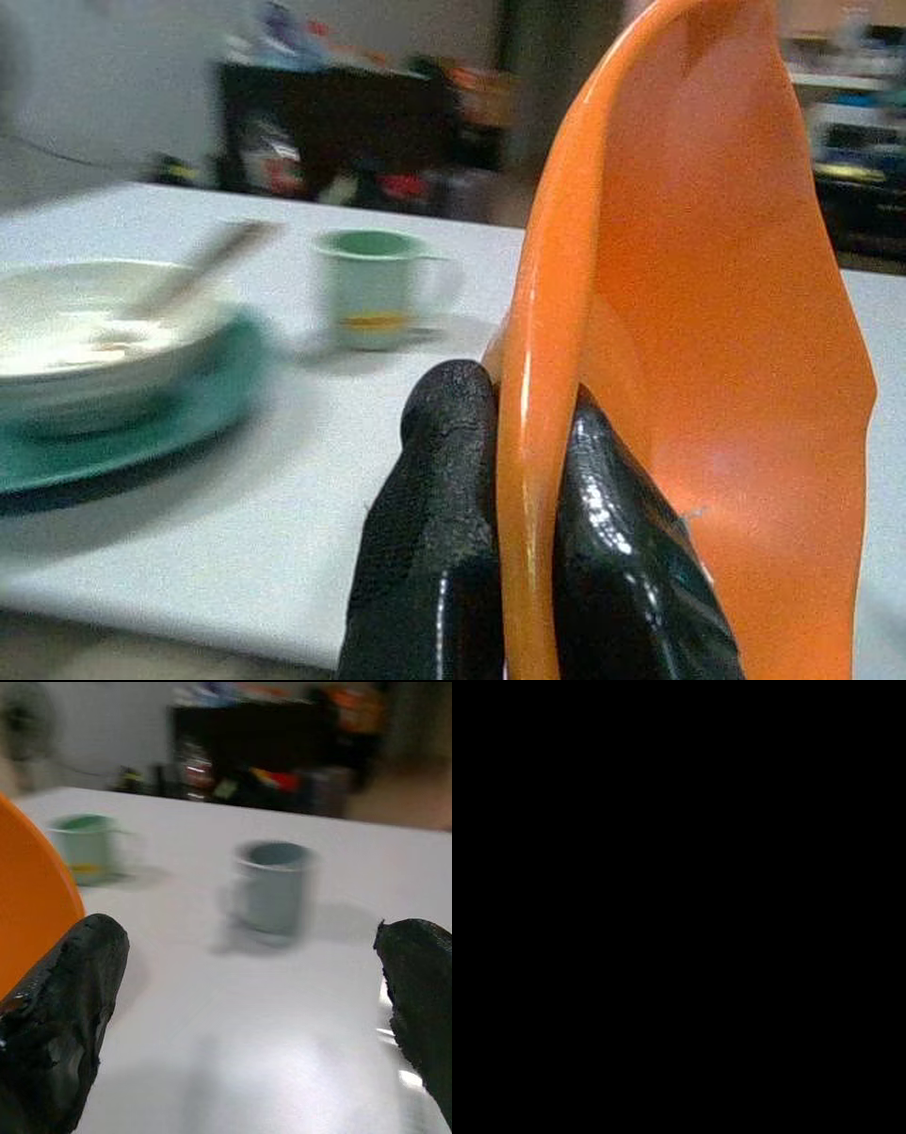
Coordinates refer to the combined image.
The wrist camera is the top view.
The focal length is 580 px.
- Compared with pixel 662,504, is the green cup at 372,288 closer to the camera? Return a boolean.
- False
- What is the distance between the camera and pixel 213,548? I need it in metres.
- 0.259 metres
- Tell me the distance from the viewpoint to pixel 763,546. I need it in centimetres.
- 17.4 centimetres
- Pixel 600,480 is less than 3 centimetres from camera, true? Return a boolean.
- False
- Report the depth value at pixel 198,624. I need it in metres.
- 0.229 metres
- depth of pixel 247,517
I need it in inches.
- 10.9 inches
